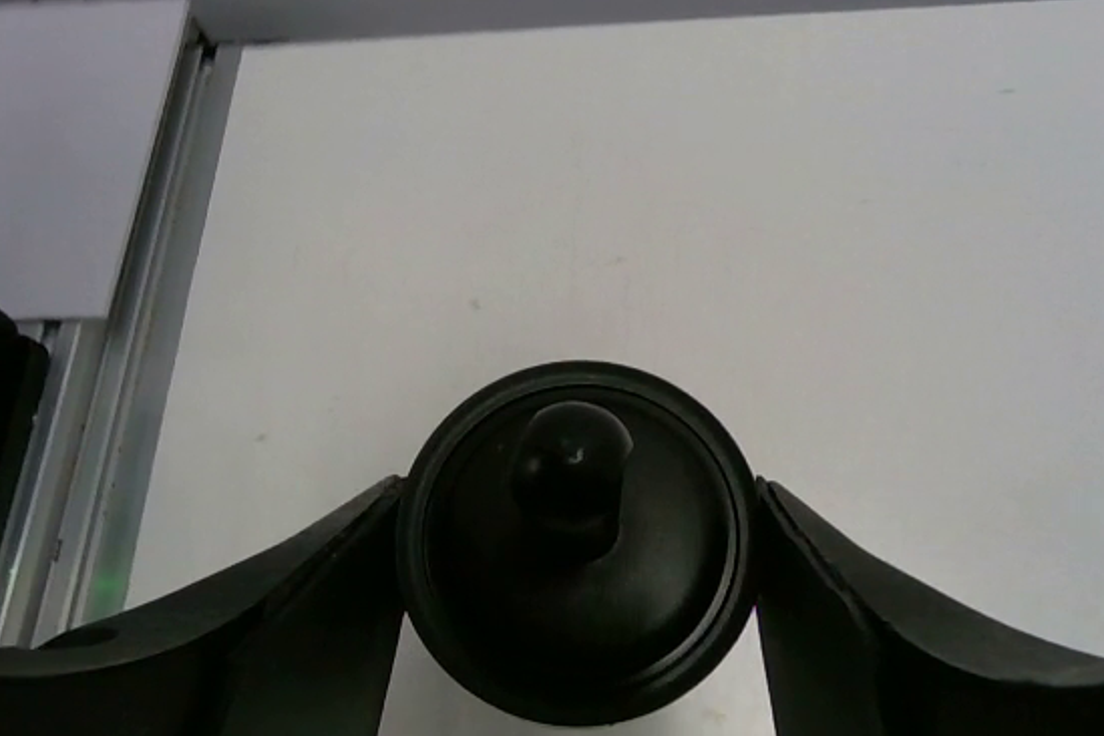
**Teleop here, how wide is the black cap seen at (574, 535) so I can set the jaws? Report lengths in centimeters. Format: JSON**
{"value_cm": 5.7}

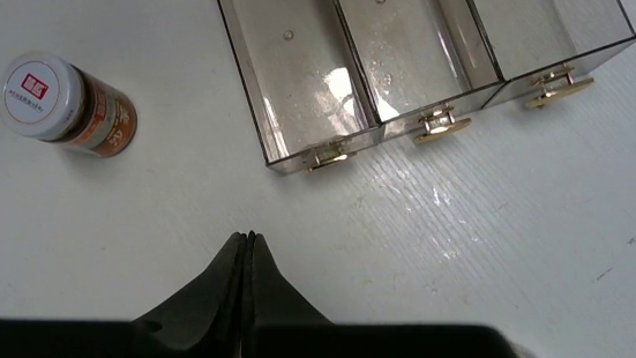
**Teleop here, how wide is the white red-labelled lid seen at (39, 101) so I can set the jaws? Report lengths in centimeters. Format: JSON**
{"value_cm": 5.8}

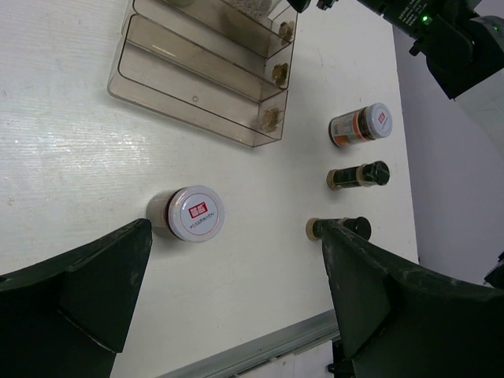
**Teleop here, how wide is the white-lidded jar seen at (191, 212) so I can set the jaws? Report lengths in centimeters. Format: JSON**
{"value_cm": 5.5}

